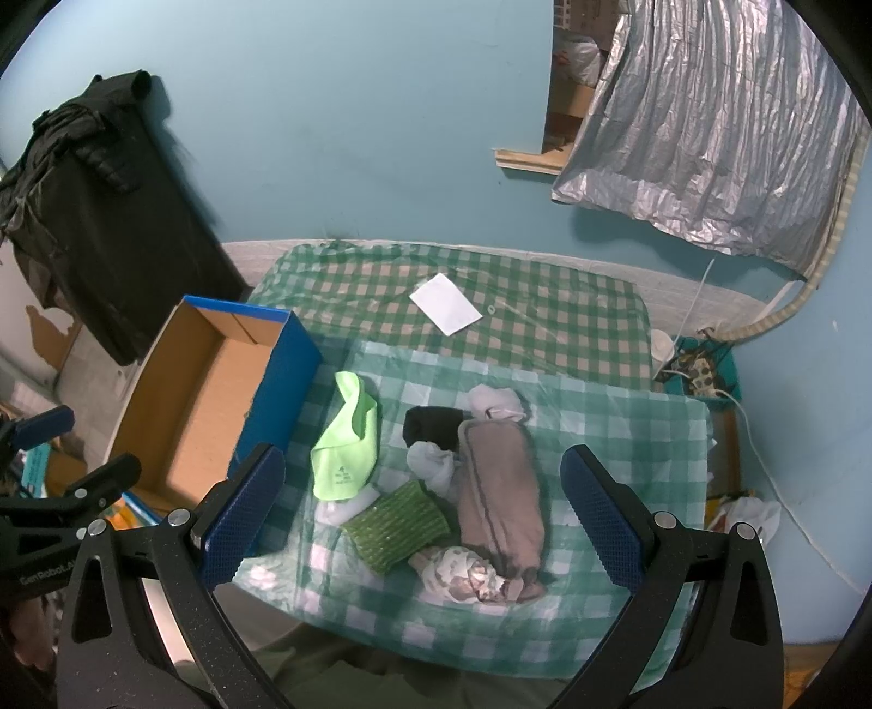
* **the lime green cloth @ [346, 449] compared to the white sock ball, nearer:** the white sock ball
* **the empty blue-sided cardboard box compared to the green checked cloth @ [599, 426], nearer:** the green checked cloth
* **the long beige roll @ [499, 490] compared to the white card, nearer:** the long beige roll
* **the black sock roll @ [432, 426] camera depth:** 367 millimetres
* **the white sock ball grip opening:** 52 millimetres
